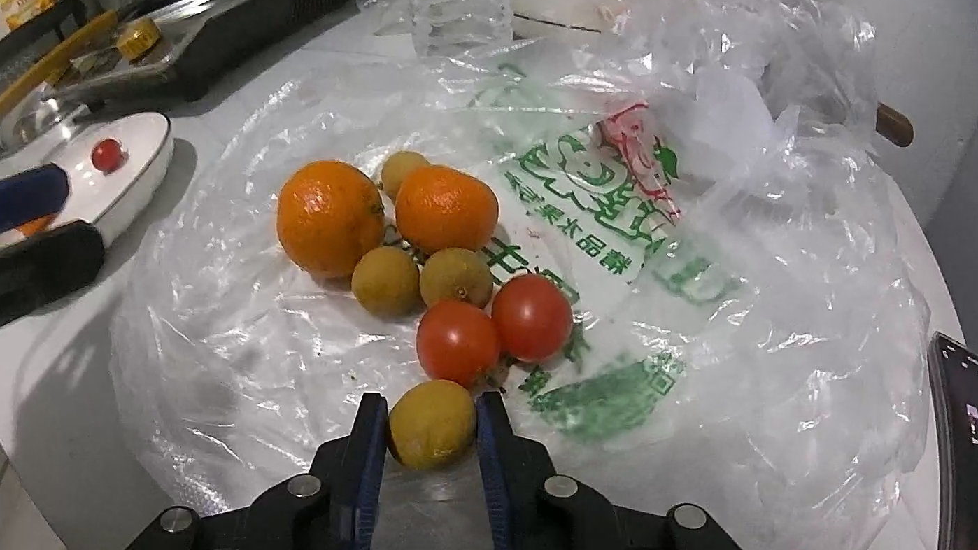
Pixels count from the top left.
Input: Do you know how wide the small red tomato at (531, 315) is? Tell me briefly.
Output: My estimate is 2.5 centimeters.
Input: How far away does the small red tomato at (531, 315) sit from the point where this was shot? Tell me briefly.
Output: The small red tomato at (531, 315) sits about 12.8 centimeters away.
